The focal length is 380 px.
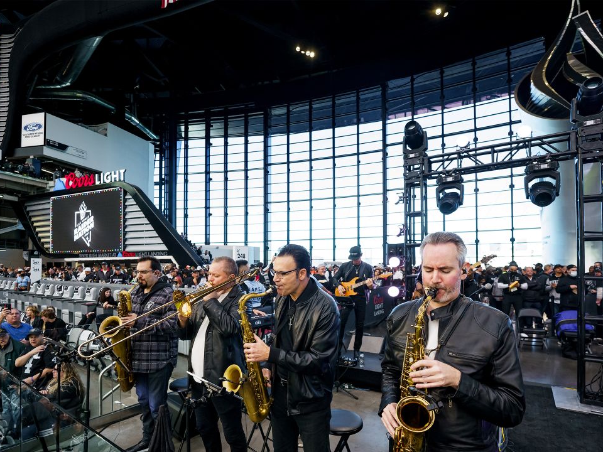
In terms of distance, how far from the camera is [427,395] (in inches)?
58.6

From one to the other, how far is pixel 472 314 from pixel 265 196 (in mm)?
17548

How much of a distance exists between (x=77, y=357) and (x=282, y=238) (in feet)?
48.0

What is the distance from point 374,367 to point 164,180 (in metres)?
20.6

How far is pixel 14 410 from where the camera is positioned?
316cm

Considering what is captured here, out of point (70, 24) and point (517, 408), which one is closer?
point (517, 408)

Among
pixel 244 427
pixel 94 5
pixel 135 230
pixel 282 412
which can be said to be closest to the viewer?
pixel 282 412

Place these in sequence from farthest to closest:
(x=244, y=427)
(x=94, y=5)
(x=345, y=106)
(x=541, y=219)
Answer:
(x=345, y=106) > (x=94, y=5) > (x=541, y=219) > (x=244, y=427)

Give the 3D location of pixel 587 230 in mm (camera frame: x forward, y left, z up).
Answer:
(8018, -5990, -84)

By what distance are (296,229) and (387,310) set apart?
28.0ft

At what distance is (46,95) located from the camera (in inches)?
787

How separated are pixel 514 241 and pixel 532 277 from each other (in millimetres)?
5576

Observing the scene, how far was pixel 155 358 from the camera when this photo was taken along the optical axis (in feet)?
11.0

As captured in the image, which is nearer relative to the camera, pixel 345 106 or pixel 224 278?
pixel 224 278

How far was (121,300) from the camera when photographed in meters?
3.39

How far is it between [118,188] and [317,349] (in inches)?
583

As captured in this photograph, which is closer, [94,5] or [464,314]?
[464,314]

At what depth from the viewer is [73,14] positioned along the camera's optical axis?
12.8m

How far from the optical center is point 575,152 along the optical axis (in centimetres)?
464

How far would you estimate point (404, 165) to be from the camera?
233 inches

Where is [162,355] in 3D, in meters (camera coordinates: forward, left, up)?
(3.39, 1.25, -1.16)

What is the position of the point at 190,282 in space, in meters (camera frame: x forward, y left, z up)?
(11.77, 3.47, -1.78)

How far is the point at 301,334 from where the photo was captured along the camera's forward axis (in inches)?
87.6
